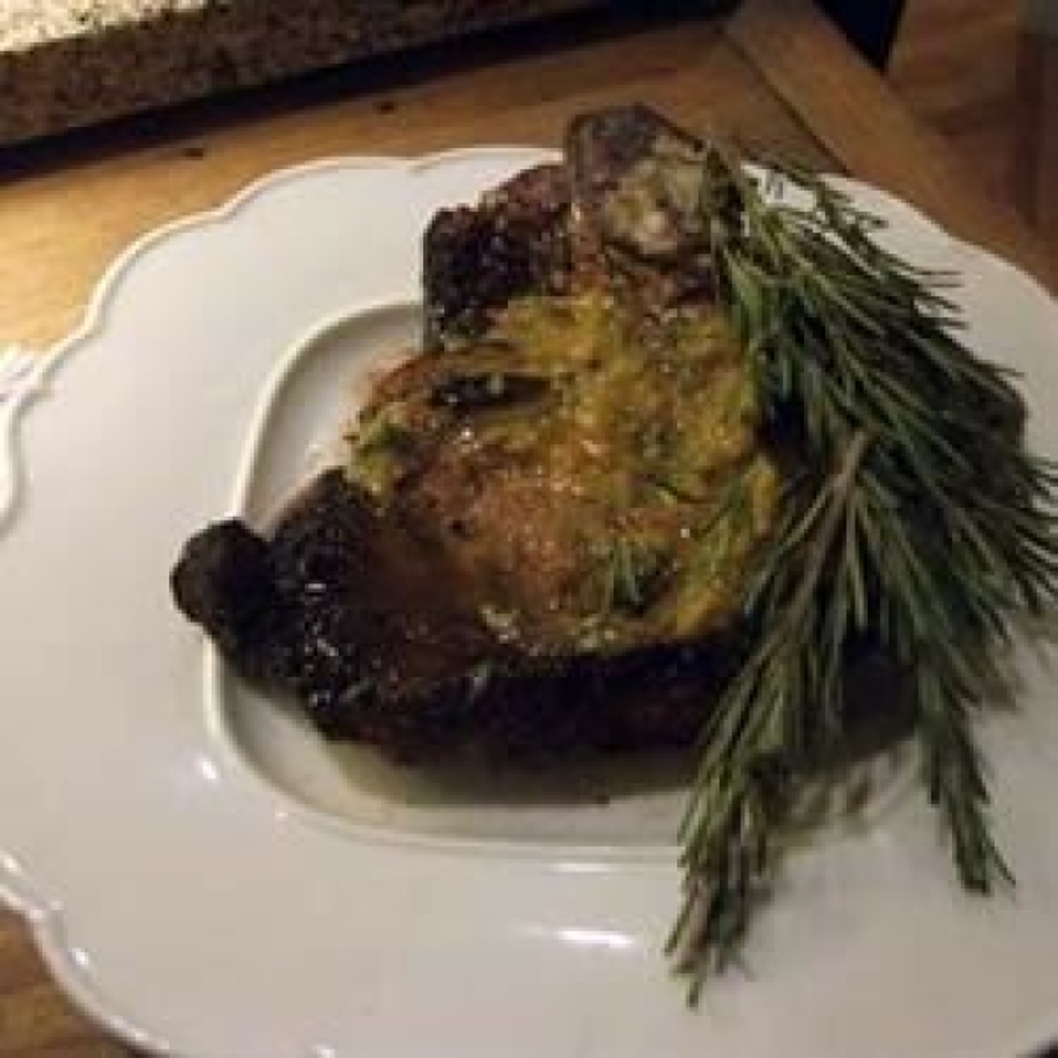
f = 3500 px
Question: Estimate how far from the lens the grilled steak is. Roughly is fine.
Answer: 81 cm

